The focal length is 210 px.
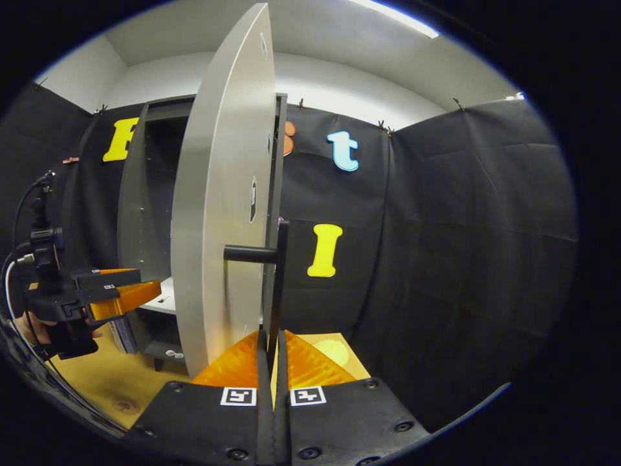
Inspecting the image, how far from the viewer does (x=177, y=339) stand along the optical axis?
0.477 meters

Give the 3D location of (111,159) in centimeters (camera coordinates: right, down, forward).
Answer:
(-94.5, -43.7, 59.6)

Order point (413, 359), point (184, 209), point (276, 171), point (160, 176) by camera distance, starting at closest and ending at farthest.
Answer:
point (184, 209) < point (276, 171) < point (160, 176) < point (413, 359)

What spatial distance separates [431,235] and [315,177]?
0.615 m

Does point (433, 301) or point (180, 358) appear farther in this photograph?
point (433, 301)

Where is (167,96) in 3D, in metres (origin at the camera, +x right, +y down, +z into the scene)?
(-0.800, -0.981, 0.765)

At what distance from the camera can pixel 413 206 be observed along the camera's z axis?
0.893 meters

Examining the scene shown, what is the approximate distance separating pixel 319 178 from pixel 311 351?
95.2cm

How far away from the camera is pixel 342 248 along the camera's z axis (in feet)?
3.327

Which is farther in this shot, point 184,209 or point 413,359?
point 413,359

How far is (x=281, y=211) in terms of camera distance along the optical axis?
3.049ft

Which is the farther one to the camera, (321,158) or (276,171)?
(321,158)

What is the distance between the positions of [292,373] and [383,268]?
3.298ft

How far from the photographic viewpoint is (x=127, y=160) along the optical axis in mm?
304

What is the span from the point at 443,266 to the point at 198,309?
876 mm

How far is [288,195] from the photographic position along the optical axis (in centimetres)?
93.6

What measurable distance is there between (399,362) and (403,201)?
0.884 meters

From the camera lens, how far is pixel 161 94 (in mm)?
745

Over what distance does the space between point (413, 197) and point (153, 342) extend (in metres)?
1.224

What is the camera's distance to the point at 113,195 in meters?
0.625

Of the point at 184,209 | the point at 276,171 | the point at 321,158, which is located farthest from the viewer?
the point at 321,158

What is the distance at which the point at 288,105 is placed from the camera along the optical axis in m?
0.932

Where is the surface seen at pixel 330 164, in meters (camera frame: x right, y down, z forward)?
(0.114, -0.391, 0.991)
